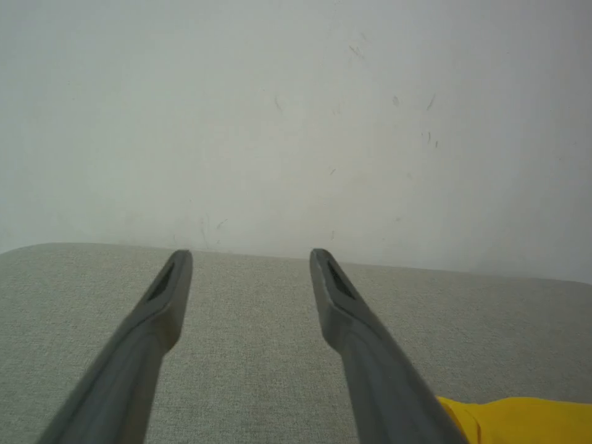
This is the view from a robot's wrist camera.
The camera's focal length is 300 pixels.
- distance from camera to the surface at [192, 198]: 22.7in
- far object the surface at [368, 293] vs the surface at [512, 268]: the surface at [512, 268]
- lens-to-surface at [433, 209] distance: 25.2in
